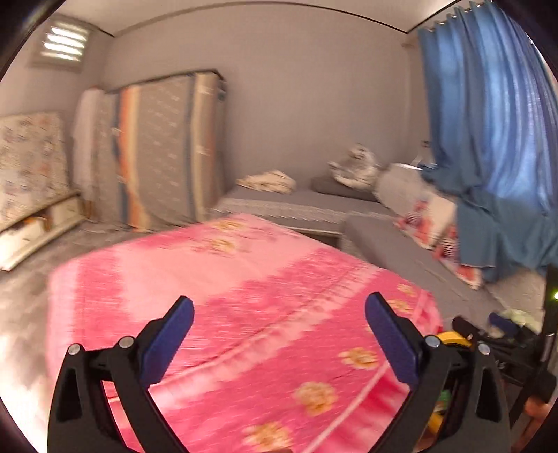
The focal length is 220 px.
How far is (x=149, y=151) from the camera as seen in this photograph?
5.726ft

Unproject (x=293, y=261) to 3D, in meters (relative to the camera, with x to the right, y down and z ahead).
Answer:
(0.033, 0.061, 0.523)

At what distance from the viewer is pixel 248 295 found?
398mm

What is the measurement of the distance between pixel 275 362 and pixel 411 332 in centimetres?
23.4

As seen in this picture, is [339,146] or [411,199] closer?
[411,199]

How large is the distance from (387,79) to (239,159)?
2126 mm

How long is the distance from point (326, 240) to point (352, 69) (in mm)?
2091

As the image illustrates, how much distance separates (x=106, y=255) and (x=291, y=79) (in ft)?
8.02

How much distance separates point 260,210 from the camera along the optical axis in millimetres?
1534

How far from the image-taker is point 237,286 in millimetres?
419

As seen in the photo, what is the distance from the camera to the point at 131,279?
0.38m

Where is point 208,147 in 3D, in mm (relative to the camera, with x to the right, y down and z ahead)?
(-665, -831, 1801)

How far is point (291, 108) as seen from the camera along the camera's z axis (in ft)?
6.85

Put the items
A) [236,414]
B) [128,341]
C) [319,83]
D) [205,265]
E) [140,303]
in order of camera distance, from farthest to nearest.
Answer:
[319,83] → [205,265] → [140,303] → [236,414] → [128,341]

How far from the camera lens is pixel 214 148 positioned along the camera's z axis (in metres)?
1.88

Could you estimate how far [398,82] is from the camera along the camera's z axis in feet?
6.12

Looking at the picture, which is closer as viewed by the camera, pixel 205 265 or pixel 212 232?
pixel 205 265

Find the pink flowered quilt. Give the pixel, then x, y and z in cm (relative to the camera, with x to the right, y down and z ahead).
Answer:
(244,296), at (-6.6, 11.3, 39.2)
